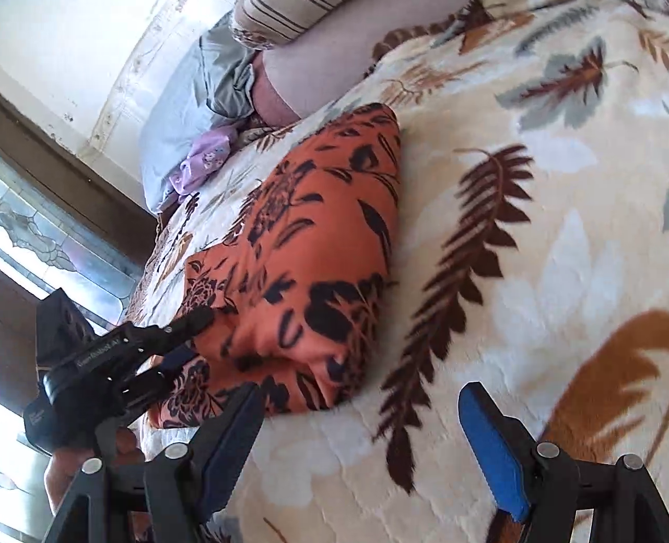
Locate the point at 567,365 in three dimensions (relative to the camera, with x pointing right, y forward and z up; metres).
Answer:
(0.099, 0.106, -0.039)

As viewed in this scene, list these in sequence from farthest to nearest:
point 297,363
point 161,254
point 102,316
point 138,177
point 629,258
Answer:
point 138,177, point 102,316, point 161,254, point 297,363, point 629,258

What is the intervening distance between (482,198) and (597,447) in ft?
0.546

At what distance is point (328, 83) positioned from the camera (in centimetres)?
59.1

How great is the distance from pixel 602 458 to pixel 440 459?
0.074 metres

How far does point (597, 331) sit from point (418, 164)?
0.682 ft

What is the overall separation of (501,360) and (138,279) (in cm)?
137.7

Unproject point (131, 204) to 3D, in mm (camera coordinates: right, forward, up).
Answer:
(-902, 1198, 310)

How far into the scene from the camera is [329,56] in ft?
1.808

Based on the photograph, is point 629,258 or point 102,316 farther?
point 102,316

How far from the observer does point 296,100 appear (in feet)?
2.084

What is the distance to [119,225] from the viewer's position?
114.5 cm

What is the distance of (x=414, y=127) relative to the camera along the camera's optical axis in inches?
12.28

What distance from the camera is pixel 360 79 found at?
1.865 ft

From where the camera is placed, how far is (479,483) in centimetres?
10.4

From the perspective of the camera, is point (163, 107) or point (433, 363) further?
point (163, 107)

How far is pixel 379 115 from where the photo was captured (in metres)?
0.284

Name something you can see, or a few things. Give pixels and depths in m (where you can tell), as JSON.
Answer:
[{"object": "garment", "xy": [312, 254], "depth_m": 0.179}, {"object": "blanket", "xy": [587, 243], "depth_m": 0.127}, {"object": "window", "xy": [13, 222]}]
